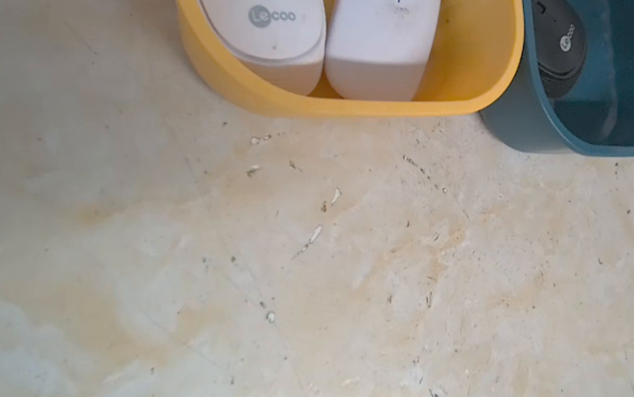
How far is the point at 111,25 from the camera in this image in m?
0.23

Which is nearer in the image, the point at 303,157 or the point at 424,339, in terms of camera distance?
the point at 303,157

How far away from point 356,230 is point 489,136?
0.361 ft

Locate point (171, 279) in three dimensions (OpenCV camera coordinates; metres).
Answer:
(-0.058, 0.032, 0.234)

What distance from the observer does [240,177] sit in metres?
0.25

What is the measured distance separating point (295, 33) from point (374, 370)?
0.16 m

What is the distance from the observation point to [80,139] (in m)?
0.22

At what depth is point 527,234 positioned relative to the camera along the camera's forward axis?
1.029ft

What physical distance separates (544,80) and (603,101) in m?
0.09

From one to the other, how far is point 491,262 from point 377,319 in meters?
0.09

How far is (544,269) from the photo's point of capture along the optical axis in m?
0.32

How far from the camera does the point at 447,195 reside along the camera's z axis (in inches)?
11.44

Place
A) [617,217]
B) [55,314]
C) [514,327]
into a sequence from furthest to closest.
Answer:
[617,217], [514,327], [55,314]

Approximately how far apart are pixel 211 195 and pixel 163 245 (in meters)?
0.03

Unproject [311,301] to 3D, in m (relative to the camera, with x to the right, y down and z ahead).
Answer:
(0.000, 0.047, 0.256)

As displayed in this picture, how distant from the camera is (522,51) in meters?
0.24

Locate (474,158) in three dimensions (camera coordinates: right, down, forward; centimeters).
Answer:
(10.1, -2.3, 30.0)

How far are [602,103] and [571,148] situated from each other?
13.1cm

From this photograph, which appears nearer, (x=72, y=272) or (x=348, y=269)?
(x=72, y=272)

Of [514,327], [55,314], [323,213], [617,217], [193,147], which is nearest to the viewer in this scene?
[55,314]

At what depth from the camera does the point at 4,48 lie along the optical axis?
21.7 centimetres

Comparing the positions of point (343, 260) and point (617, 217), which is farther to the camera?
point (617, 217)

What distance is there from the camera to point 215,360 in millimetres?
238
